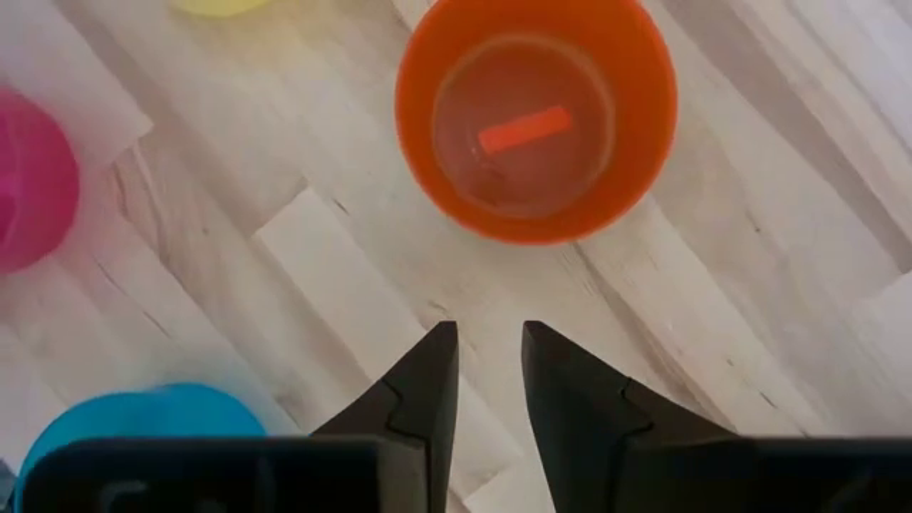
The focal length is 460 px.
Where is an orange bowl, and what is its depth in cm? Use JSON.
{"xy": [536, 137], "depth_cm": 23.9}
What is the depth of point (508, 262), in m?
0.249
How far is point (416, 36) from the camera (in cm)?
19.1
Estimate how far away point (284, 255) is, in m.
0.251
